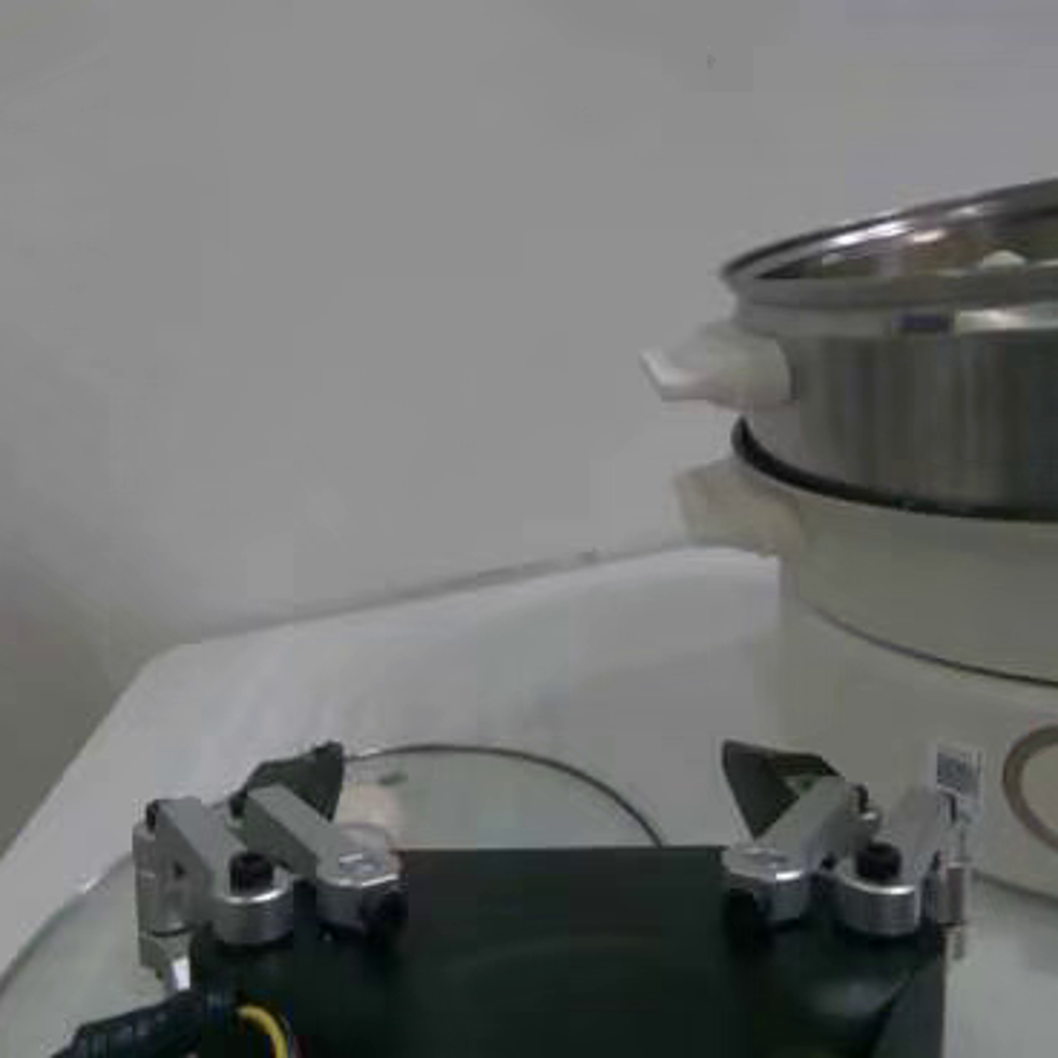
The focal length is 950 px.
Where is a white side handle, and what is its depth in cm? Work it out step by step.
Pixel: (723, 369)
Edges: (645, 366), (789, 366)
Apparent size = 789 − 645 = 144 px
Actual size ≈ 5.4 cm
Distance from the camera = focal length × actual size ÷ apparent size = 950 × 5.4 ÷ 144 = 35.6 cm
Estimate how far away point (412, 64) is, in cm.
60.2
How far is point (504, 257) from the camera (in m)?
0.643
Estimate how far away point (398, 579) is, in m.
0.718
